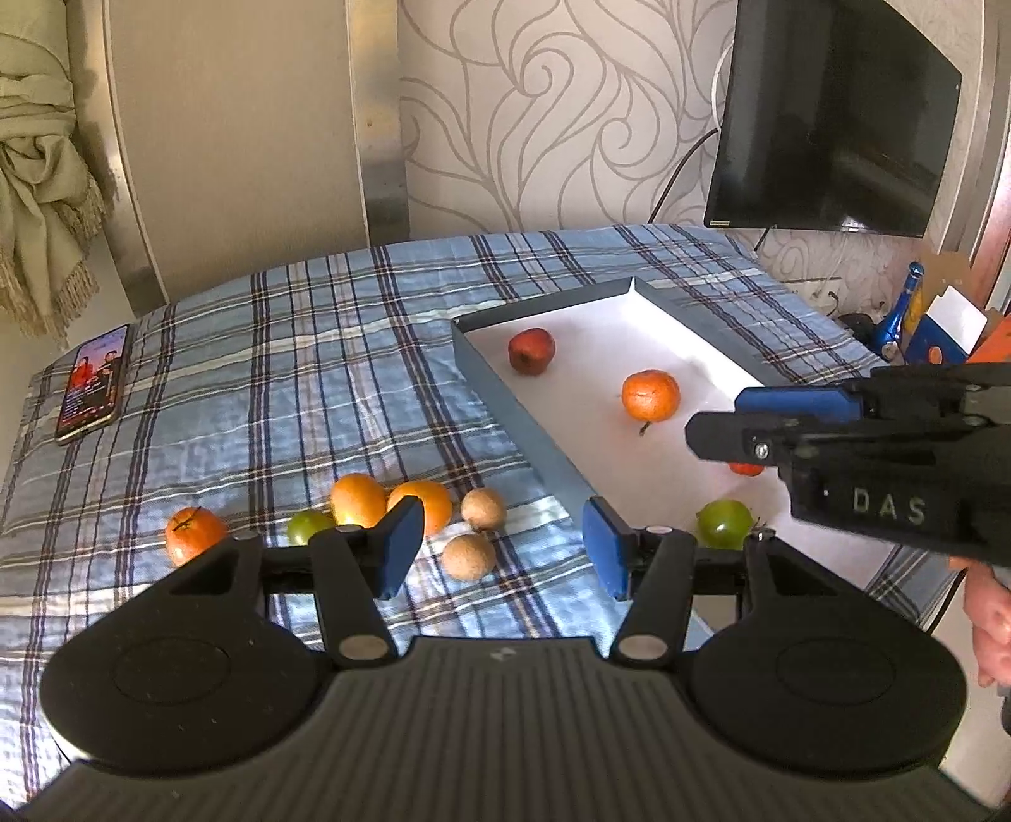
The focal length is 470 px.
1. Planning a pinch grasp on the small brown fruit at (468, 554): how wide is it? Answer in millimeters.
Just about 27 mm.
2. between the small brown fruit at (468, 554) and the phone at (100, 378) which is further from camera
It's the phone.
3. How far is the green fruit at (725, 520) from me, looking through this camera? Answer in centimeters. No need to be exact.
Approximately 22 cm.
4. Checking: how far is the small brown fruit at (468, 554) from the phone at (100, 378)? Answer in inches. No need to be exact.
Around 16 in.
